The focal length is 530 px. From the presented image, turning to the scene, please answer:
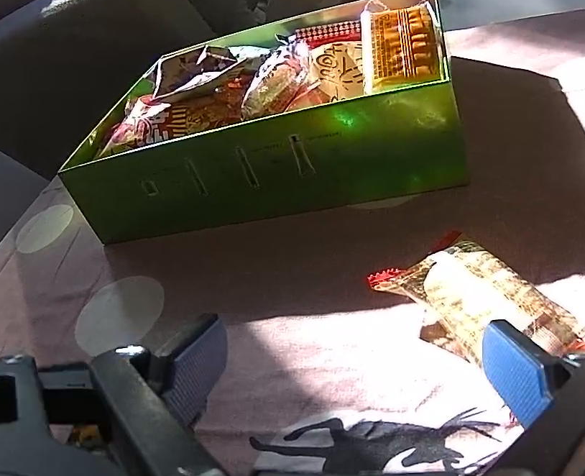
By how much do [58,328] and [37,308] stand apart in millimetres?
42

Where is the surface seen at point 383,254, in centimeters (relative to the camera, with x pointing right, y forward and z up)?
(4.8, 28.2, -0.9)

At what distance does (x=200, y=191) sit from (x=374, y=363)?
16.8cm

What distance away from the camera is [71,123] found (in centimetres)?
83.9

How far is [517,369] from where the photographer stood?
0.104 m

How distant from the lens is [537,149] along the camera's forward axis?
29.9 centimetres

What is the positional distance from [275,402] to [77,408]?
0.505ft

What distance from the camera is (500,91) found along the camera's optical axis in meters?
0.368

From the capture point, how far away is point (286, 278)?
11.64 inches

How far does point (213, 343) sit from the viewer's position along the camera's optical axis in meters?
0.125

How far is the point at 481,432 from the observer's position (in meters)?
0.186

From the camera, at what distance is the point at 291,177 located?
1.047ft

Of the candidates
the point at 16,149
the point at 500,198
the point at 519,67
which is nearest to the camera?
the point at 500,198

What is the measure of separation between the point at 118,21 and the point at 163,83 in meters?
0.322

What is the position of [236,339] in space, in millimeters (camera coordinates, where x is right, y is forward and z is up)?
(-30, 273, -52)

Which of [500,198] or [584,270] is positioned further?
[500,198]

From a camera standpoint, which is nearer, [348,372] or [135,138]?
[348,372]

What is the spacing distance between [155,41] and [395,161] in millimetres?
487

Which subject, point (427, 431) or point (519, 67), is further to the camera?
point (519, 67)

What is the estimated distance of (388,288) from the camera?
0.248 meters

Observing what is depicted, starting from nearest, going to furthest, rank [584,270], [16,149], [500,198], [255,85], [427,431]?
[427,431]
[584,270]
[500,198]
[255,85]
[16,149]

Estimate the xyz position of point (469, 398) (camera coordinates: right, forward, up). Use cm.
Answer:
(6.9, 19.9, -6.6)

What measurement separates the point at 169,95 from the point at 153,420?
329 mm
